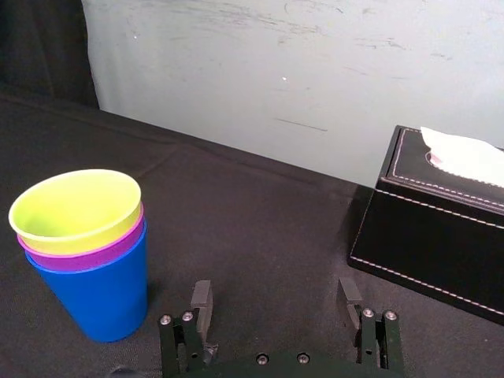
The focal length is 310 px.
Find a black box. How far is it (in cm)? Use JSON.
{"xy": [431, 232], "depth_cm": 23.2}
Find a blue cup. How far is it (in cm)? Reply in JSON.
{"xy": [104, 297], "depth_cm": 17.5}
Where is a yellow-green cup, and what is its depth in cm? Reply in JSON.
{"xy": [75, 212], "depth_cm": 19.4}
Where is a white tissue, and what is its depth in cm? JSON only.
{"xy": [469, 157], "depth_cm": 24.6}
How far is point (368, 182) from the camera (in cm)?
66.8
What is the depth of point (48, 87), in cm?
76.0
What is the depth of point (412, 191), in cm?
22.3
